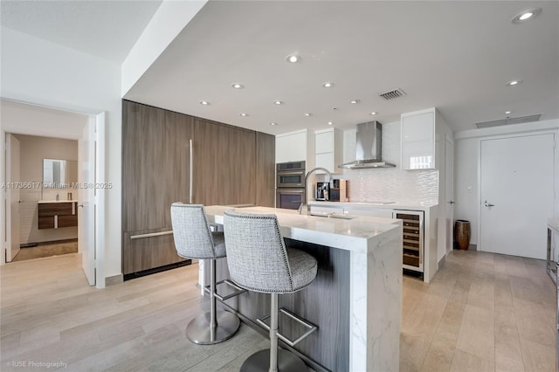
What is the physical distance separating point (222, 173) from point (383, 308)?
10.7ft

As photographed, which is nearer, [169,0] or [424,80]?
[169,0]

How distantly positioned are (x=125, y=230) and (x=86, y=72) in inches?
75.7

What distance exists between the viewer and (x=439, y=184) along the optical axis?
350 centimetres

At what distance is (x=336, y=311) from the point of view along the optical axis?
1486mm

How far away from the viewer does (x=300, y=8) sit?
1435 mm

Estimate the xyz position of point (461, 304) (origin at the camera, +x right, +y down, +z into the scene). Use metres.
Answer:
(1.89, 1.23, 2.45)

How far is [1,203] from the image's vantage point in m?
3.45

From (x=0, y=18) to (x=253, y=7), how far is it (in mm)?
2499

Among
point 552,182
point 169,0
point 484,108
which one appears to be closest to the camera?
point 169,0

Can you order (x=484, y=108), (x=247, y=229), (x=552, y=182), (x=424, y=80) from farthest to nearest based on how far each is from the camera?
(x=552, y=182) > (x=484, y=108) > (x=424, y=80) > (x=247, y=229)

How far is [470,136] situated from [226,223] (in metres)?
5.20

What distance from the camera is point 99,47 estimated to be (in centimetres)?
260

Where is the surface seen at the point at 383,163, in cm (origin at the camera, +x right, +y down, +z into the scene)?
(170, -36, 384)

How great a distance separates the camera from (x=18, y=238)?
13.6ft

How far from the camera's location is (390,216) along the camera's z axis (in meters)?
3.34

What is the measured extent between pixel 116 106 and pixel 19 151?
3222 mm

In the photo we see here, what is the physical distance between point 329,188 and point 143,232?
3.27 meters

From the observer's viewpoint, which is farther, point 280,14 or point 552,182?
point 552,182

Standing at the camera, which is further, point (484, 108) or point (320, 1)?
point (484, 108)

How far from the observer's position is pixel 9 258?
3.65 metres

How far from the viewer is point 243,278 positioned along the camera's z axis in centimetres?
133

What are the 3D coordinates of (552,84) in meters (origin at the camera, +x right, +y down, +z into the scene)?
(2.87, -1.07, 2.48)
